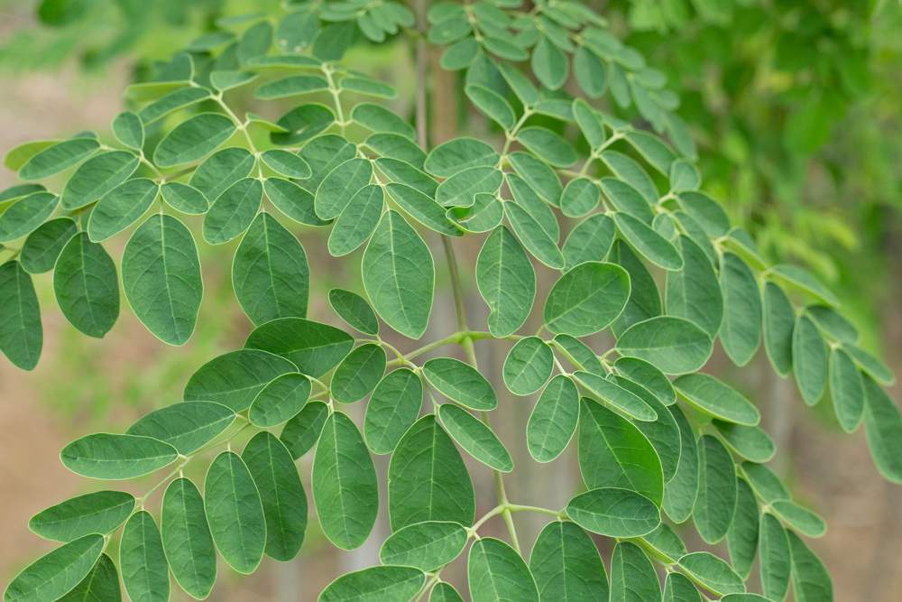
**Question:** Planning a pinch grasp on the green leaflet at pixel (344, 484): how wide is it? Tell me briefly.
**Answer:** Looks like 11 millimetres.

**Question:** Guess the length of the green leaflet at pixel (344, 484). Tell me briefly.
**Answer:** Looks like 25 millimetres.

